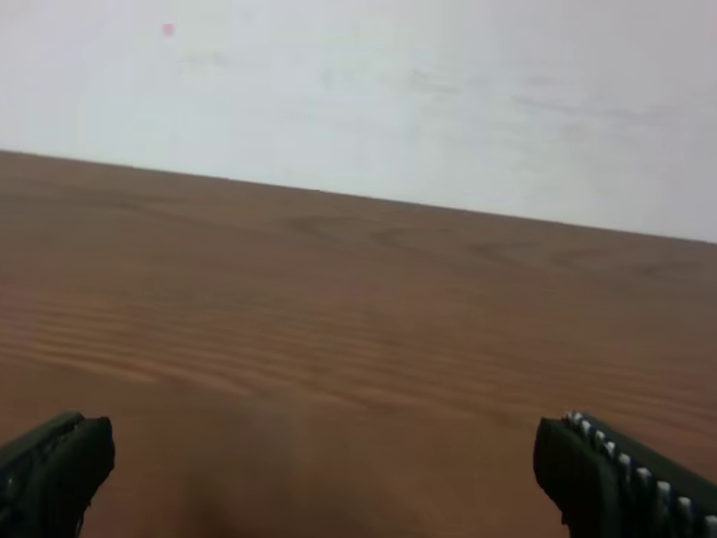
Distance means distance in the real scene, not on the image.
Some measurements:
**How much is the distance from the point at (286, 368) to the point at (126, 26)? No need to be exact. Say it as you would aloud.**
Forty-five centimetres.

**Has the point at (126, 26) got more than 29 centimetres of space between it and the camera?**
Yes.

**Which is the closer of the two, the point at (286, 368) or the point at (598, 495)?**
The point at (598, 495).

